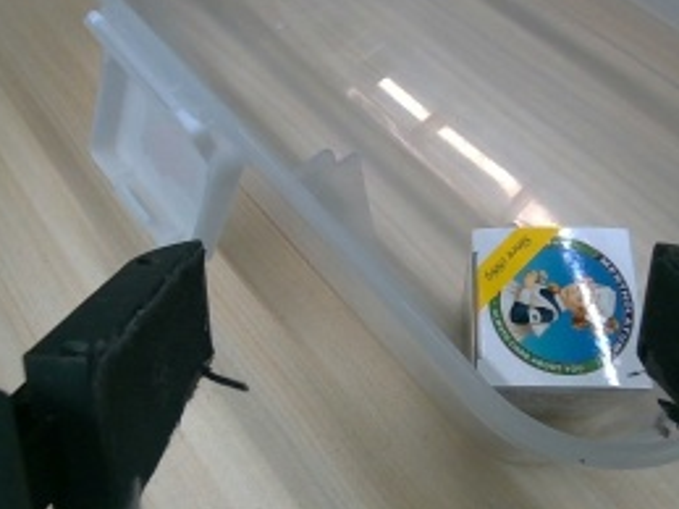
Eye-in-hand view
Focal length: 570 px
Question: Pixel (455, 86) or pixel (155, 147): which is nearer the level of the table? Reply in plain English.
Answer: Of pixel (455, 86) and pixel (155, 147), pixel (455, 86) is lower.

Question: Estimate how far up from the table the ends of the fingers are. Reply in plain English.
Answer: The tool tip's height over the table is 0.112 m.

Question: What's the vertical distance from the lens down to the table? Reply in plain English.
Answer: The lens's height over the table is 0.217 m.

